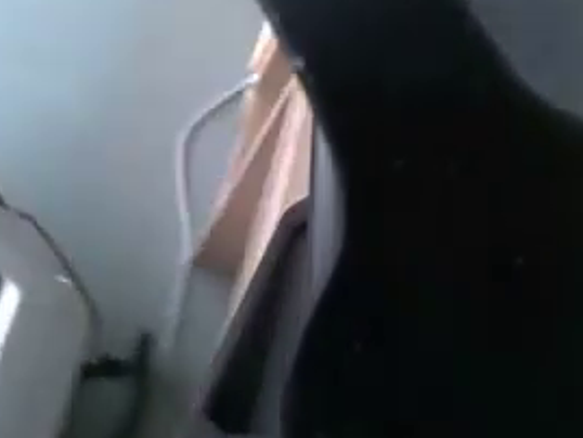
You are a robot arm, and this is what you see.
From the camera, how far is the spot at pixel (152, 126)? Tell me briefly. From the lens, the spot at pixel (152, 126) is about 126.1cm away.
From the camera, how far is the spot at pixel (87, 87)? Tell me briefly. From the lens, the spot at pixel (87, 87) is about 125.0cm away.
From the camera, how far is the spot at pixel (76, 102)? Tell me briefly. From the lens, the spot at pixel (76, 102) is about 122.9cm away.
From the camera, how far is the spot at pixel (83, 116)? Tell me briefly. From the lens, the spot at pixel (83, 116) is about 122.1cm away.
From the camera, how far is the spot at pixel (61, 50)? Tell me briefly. From the lens, the spot at pixel (61, 50) is about 126.3cm away.
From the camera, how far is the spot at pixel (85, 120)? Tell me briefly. From the lens, the spot at pixel (85, 120) is about 121.9cm away.
